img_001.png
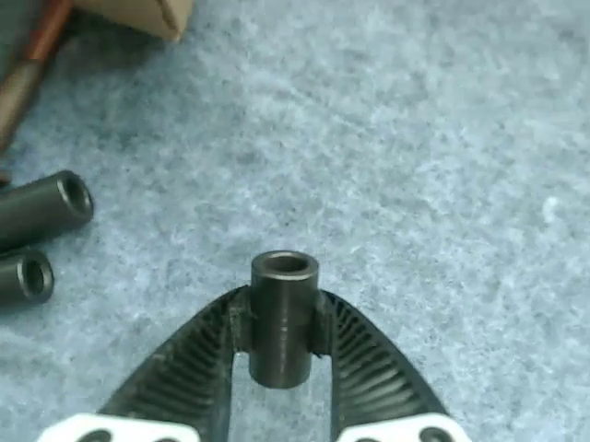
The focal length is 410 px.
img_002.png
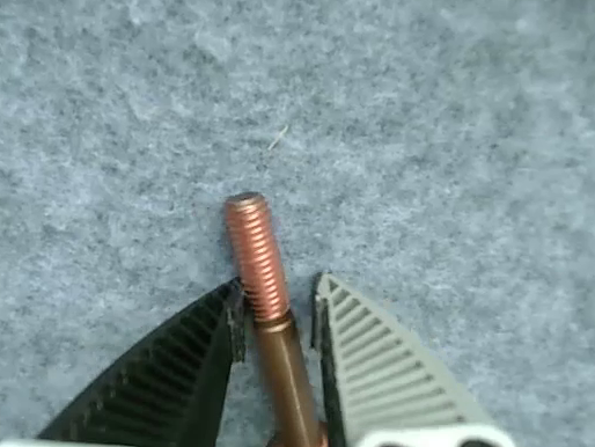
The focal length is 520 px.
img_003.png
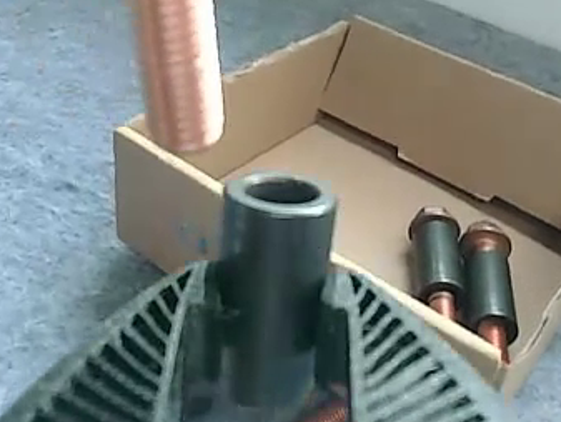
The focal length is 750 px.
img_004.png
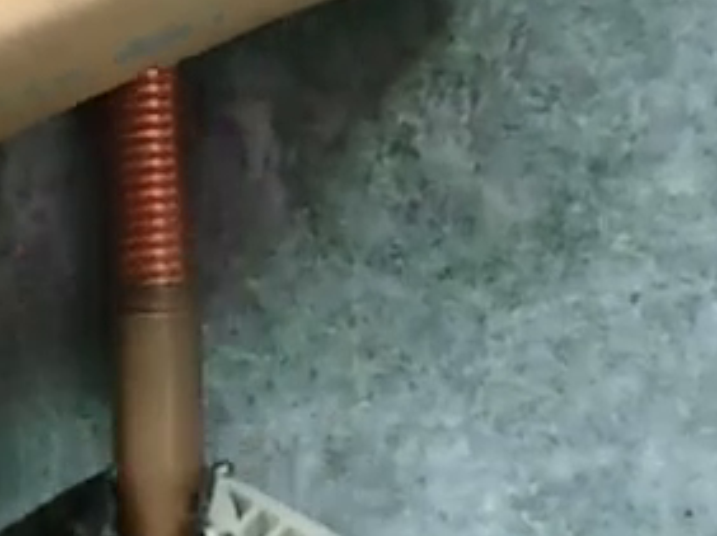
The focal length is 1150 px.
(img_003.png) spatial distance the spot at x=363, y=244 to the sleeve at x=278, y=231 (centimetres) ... 20.5
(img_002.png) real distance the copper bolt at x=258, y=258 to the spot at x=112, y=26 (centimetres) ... 5.4
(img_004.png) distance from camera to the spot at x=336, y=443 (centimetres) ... 12.9
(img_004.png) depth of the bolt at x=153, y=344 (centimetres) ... 11.8
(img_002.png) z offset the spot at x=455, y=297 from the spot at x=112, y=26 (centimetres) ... 2.4
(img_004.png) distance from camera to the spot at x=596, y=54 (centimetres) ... 12.8
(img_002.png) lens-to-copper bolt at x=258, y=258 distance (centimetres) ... 11.0
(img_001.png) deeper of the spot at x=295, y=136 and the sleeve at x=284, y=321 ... spot at x=295, y=136
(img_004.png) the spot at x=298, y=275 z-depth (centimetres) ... 12.7
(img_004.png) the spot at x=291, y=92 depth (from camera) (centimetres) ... 12.4
